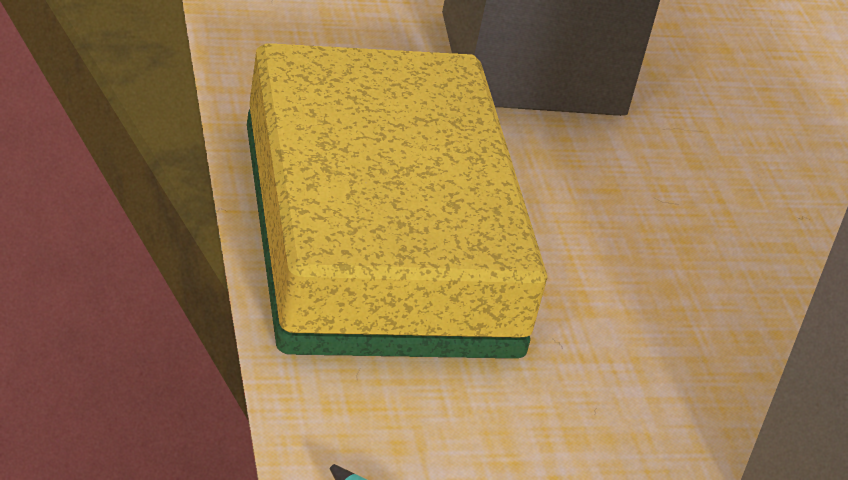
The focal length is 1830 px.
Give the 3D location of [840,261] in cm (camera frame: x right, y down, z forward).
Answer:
(8.4, 0.4, 37.1)

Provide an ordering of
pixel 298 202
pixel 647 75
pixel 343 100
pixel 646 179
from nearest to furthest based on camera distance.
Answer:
pixel 298 202 → pixel 343 100 → pixel 646 179 → pixel 647 75

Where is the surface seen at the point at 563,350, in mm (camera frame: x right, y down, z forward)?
(34, 27, 448)

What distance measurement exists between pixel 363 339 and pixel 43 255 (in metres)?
1.404

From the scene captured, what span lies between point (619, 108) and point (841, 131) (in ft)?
0.230

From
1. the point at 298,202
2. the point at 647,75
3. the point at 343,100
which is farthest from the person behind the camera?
the point at 647,75

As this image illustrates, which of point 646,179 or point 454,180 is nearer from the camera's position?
point 454,180

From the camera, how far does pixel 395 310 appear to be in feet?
1.394

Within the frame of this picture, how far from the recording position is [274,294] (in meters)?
0.438

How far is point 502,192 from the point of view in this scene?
0.448m

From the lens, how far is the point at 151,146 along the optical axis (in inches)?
19.09

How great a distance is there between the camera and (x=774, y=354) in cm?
46.0

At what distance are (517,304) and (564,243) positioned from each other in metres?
0.055

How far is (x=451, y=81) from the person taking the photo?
1.584 ft

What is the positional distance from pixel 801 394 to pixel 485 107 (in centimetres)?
12.6

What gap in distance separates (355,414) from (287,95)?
9.2 cm

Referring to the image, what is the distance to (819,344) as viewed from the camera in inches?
15.06

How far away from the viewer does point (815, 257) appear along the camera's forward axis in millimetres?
495

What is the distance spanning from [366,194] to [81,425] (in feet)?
4.029

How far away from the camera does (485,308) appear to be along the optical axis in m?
0.429

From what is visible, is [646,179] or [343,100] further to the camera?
[646,179]

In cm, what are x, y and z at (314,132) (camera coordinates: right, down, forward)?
(-2.7, -2.7, 45.5)
